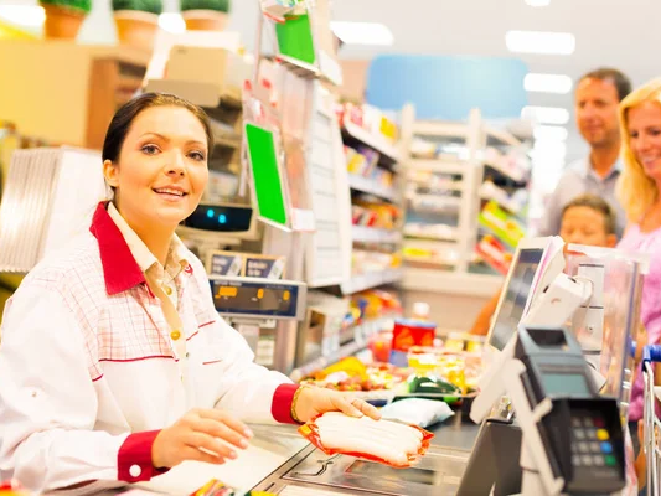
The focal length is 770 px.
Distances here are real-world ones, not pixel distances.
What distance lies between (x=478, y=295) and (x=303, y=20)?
10.9 feet

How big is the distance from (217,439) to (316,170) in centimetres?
225

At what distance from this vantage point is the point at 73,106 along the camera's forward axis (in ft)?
12.6

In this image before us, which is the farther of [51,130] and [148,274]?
[51,130]

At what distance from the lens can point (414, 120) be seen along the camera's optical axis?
6.70 metres

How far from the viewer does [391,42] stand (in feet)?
38.6

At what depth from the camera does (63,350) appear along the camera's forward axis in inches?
59.7

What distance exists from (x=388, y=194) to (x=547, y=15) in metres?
4.79

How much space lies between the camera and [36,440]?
1452mm

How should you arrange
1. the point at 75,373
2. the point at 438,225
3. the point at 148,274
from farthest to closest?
the point at 438,225 → the point at 148,274 → the point at 75,373

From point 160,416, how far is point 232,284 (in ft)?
3.36

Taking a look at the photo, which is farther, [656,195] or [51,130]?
[51,130]

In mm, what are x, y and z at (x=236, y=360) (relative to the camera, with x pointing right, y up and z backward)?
(-267, -318, -2192)

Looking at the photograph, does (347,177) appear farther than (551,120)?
No

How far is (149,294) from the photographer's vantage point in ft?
5.76

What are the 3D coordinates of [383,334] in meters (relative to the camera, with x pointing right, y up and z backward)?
(0.29, -0.47, -4.25)

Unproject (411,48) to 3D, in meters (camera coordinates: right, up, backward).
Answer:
(1.25, 3.09, -11.97)

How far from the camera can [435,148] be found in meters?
6.44

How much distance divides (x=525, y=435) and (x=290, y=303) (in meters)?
1.76

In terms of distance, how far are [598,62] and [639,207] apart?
30.5 feet

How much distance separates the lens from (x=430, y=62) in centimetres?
1022

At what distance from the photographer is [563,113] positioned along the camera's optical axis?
52.7ft

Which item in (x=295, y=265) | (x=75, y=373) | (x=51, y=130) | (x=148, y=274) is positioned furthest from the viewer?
(x=51, y=130)
